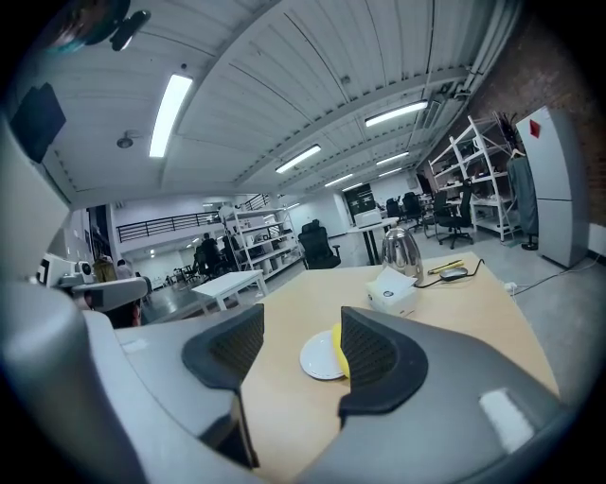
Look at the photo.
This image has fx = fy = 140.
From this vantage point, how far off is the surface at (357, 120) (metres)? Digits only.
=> 2.39
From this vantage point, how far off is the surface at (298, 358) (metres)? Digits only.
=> 0.32
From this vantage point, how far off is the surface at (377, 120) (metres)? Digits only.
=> 1.92
